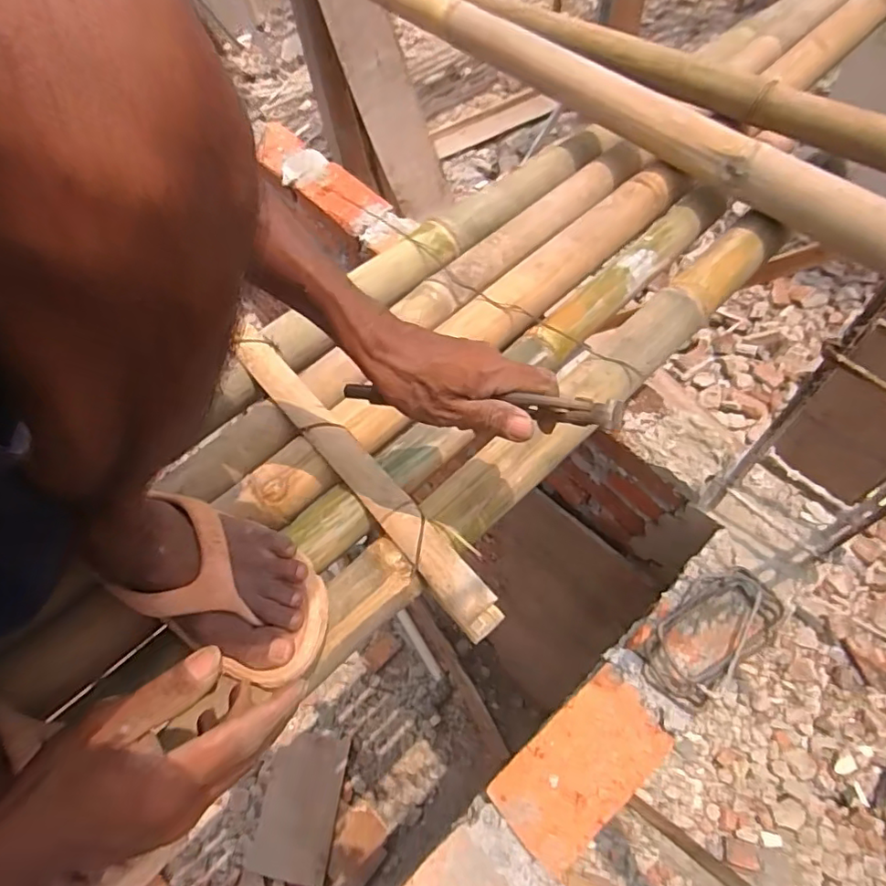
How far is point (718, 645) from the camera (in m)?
0.505
